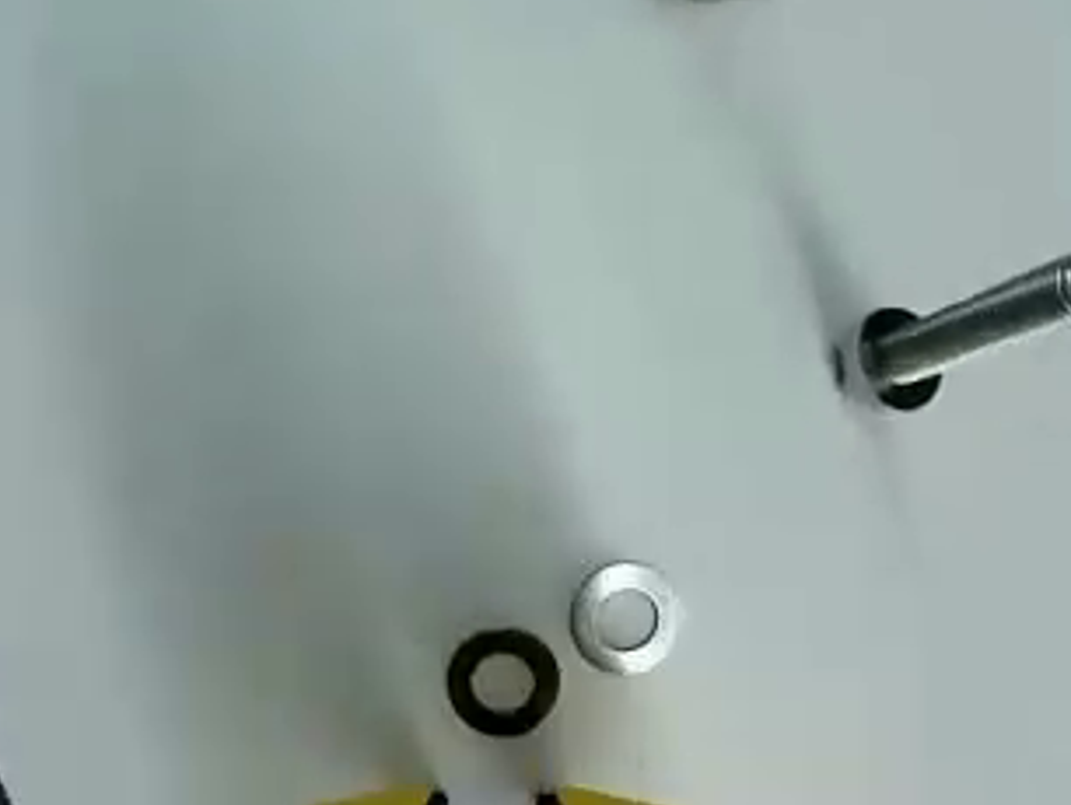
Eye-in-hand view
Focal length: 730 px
How wide does the hand have to open to take the black washer at pixel column 502, row 642 (centimeters)? Digits only.
=> 1.9
Let me know the depth of the black washer at pixel column 502, row 642. Give it in centimeters. Digits only.
=> 12.5
Give me the depth of the silver washer at pixel column 628, row 579. Give it in centimeters. Digits only.
=> 12.4
what is distance between the black washer at pixel column 502, row 642 and the silver washer at pixel column 628, row 579
Give it in centimeters. Digits only.
=> 2.5
